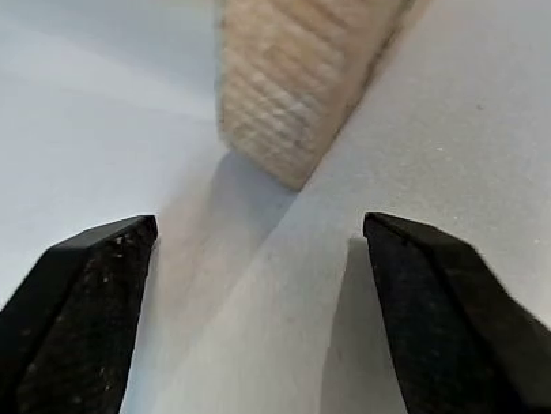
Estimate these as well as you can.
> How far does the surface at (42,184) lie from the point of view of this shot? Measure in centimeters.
11.2 cm.
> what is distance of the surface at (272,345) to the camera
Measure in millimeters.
93 mm.
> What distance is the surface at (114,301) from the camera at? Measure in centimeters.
7.5 cm.
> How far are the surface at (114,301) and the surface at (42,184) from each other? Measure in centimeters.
5.6 cm.
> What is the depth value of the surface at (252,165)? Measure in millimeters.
117 mm.
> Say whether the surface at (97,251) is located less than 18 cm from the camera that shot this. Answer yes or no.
Yes.
